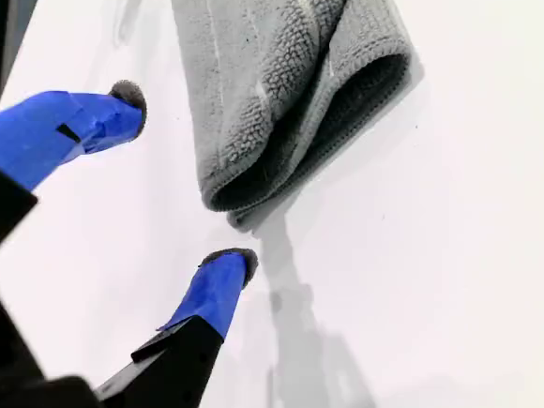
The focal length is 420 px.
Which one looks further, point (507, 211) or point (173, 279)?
point (173, 279)

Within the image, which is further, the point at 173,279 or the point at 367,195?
the point at 173,279

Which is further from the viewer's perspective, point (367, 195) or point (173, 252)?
point (173, 252)

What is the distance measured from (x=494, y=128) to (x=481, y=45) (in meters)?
0.025

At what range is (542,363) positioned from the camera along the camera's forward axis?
104 millimetres

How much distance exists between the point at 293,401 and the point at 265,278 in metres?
0.045

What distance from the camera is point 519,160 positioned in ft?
0.368

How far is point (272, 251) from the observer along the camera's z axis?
165 millimetres

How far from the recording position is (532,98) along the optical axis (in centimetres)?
11.1

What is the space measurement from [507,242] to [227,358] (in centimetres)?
11.7

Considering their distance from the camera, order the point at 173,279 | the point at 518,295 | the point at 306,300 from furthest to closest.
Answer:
the point at 173,279, the point at 306,300, the point at 518,295

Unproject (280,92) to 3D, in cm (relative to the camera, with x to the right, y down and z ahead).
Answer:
(0.3, -3.7, 14.2)

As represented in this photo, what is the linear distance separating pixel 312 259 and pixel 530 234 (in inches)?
2.63

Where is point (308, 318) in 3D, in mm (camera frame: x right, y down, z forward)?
(13, 40, 149)

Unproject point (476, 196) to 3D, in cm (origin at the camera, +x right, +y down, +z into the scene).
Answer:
(5.7, -0.2, 11.8)

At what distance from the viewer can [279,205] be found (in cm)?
16.7

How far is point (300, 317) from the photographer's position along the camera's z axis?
151 mm

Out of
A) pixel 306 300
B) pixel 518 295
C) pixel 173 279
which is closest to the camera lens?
pixel 518 295

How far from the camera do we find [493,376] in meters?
0.110

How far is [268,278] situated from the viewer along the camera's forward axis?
16.4 centimetres

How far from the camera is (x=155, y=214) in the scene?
23.0 centimetres

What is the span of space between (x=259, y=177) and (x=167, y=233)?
7.8cm

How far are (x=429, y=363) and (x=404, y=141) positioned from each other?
66 millimetres
